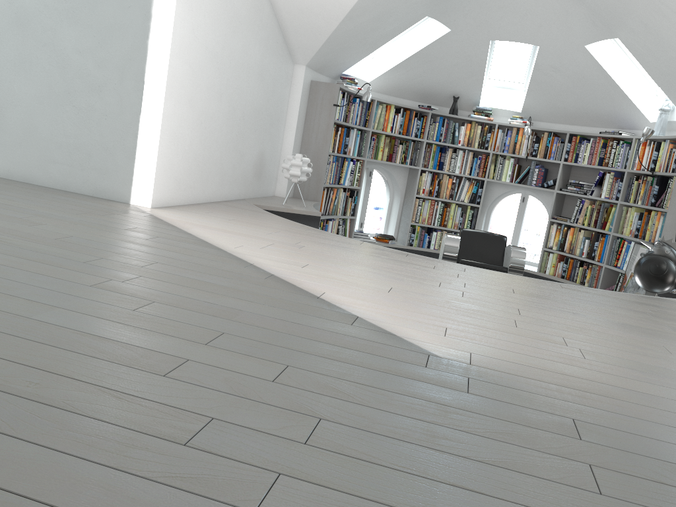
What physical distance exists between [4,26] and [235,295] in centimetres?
336

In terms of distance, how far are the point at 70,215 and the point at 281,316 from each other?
1873mm

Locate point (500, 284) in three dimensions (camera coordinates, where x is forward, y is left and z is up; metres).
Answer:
(3.46, -0.96, -0.29)

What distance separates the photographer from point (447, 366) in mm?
1857

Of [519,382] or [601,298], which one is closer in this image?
[519,382]

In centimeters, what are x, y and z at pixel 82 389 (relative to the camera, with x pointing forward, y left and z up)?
(130, 57, -34)

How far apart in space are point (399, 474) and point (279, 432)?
269mm

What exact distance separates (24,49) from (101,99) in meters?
0.72

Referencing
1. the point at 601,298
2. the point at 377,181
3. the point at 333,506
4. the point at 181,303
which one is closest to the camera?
the point at 333,506

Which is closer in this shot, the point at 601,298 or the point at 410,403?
the point at 410,403

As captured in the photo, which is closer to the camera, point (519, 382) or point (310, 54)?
point (519, 382)

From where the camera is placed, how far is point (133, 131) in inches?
162

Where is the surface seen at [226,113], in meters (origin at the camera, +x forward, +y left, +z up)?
(5.03, 0.96, 1.05)

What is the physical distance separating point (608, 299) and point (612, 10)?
335 cm

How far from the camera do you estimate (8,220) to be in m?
2.92

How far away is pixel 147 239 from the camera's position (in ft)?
9.94

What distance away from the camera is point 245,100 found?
537 cm

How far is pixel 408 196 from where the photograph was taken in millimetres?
8257

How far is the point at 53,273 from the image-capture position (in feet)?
7.04

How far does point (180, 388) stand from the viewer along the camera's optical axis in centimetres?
138

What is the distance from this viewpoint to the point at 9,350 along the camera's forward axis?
143cm

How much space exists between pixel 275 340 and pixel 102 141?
2953mm

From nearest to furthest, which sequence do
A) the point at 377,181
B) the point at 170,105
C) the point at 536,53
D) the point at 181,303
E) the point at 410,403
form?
the point at 410,403, the point at 181,303, the point at 170,105, the point at 536,53, the point at 377,181
